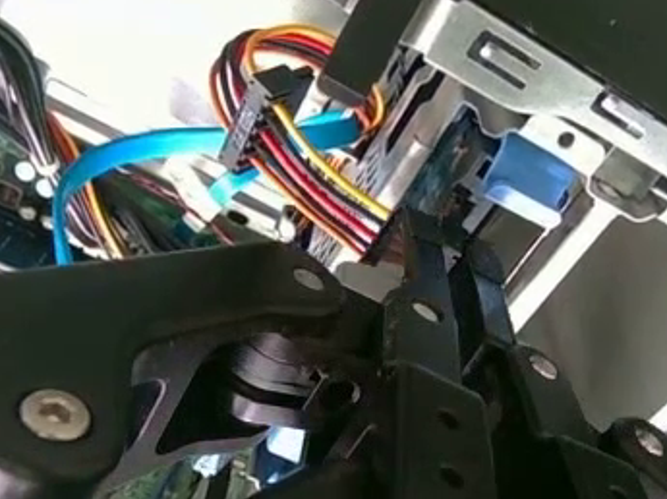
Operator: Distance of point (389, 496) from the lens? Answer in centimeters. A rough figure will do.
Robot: 8
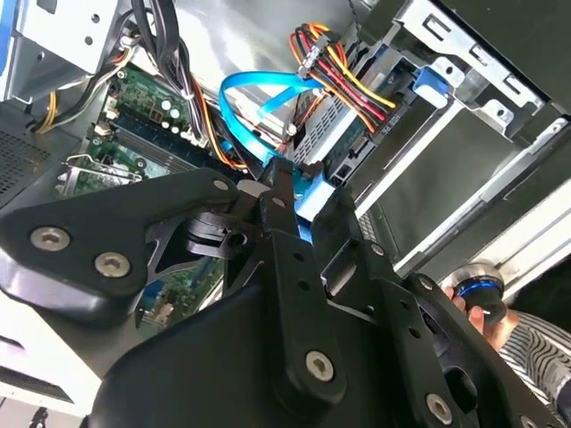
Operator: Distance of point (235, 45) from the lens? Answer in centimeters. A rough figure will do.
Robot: 30
